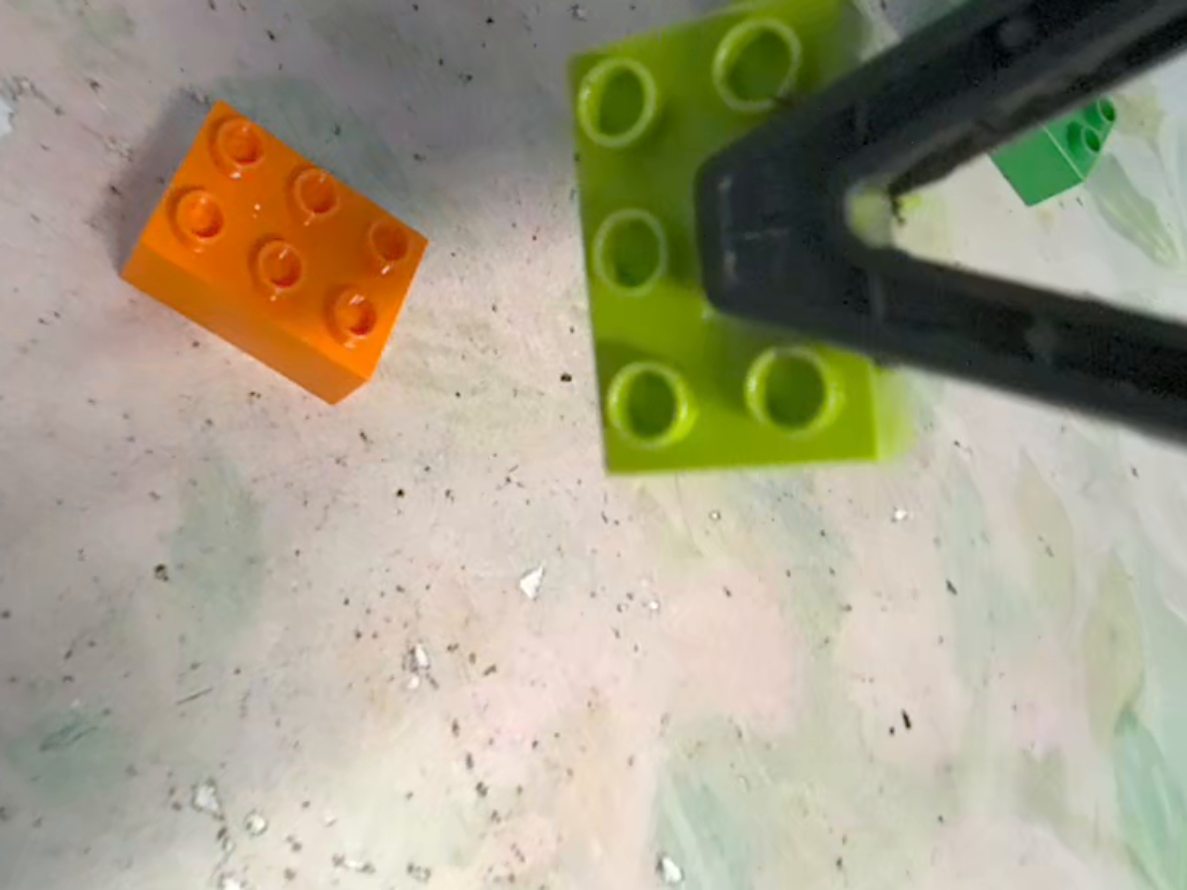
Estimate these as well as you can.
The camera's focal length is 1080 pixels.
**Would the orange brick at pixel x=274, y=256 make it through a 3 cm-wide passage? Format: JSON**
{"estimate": false}

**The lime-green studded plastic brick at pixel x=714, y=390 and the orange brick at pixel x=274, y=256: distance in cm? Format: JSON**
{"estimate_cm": 10.3}

